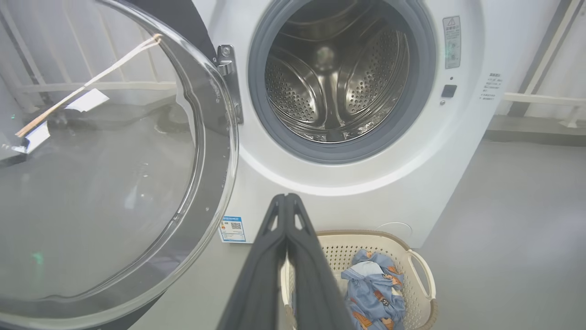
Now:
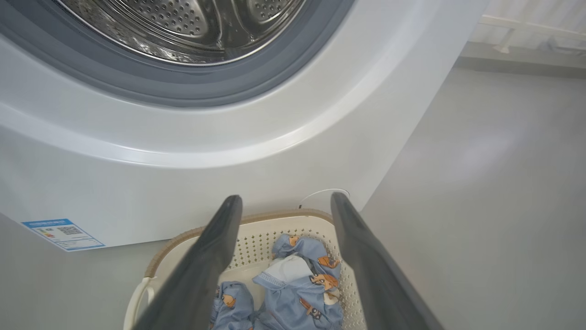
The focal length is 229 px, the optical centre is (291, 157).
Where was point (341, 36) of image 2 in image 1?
[404, 133]
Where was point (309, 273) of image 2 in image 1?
[381, 272]
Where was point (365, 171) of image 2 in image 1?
[422, 211]
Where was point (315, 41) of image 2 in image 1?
[391, 135]
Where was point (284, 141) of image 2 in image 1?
[369, 184]
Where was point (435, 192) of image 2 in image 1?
[491, 245]
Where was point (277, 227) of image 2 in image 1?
[358, 242]
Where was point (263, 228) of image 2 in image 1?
[347, 241]
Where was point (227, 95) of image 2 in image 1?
[344, 157]
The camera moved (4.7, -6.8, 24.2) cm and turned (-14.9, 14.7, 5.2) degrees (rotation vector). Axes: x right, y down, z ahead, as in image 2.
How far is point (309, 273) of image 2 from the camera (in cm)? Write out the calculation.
In image 1: (381, 272)
Lens distortion: small
With the camera's turn undone = (381, 272) rotated by (14.9, -14.7, -5.2) degrees = (319, 195)
Shift in y = 195 - 273 = -78 px
Pixels from centre = 195 - 157 = 38 px
Depth = (focal length * move down - pixels from centre * move ahead) / shift = (229 * (-6.8) - 38 * 24.2) / (-78) = (-1557.2 - 919.6) / (-78) = -2476.8 / (-78) = 31.8 cm
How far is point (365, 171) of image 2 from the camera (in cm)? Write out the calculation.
In image 1: (422, 211)
Lens distortion: small
With the camera's turn undone = (422, 211) rotated by (14.9, -14.7, -5.2) degrees = (352, 140)
Shift in y = 140 - 171 = -31 px
Pixels from centre = 140 - 157 = -17 px
Depth = (focal length * move down - pixels from centre * move ahead) / shift = (229 * (-6.8) - (-17) * 24.2) / (-31) = (-1557.2 - (-411.4)) / (-31) = -1145.8 / (-31) = 37.0 cm
